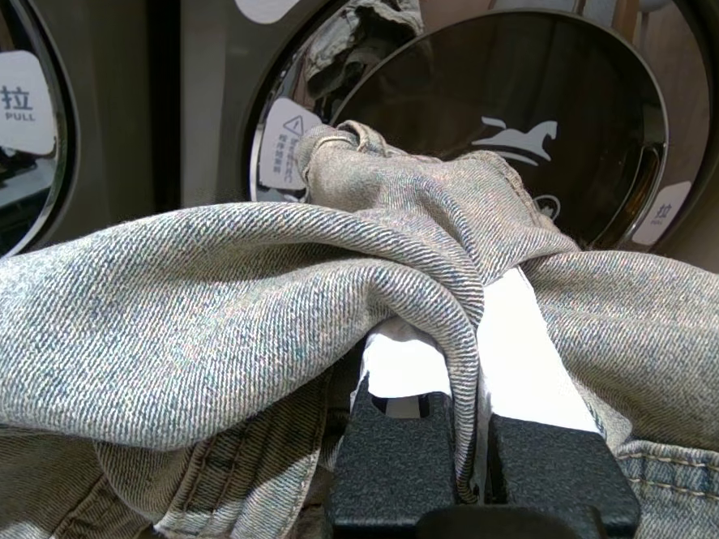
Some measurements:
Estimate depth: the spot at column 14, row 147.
Estimated at 53.1 centimeters.
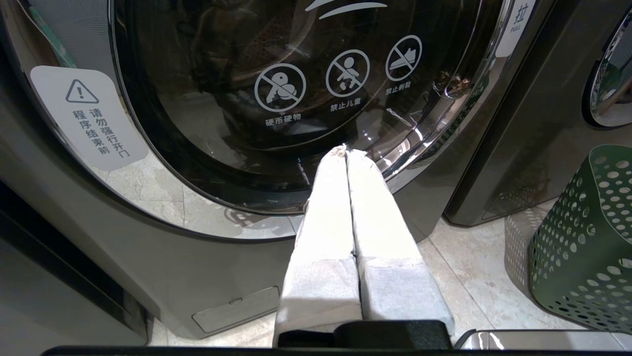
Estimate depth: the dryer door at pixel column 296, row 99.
Estimated at 34.5 centimeters.
